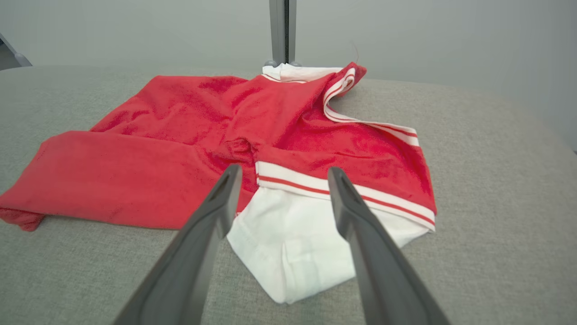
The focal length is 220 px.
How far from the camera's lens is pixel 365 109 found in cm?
28.4

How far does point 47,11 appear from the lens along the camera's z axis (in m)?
0.62

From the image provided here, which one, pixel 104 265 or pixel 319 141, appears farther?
pixel 319 141

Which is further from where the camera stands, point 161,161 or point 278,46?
point 278,46

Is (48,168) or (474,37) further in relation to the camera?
(474,37)

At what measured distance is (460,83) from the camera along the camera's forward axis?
568 millimetres

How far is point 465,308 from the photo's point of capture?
14.5 cm

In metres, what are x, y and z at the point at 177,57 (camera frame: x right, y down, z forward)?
(-0.336, -0.314, 0.669)

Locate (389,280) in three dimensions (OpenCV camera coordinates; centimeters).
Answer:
(2.8, 3.3, 6.0)

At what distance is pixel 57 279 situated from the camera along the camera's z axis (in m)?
0.16

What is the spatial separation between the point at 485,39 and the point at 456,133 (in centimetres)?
41.9

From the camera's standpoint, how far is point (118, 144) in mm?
206

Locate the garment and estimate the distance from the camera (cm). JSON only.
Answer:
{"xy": [180, 135], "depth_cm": 22.7}

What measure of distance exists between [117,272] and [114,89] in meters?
0.28

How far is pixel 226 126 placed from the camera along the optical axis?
24.1 centimetres

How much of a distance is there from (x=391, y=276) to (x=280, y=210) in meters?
0.12

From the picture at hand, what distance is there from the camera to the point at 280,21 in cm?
55.1

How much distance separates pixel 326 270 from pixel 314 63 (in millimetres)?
576
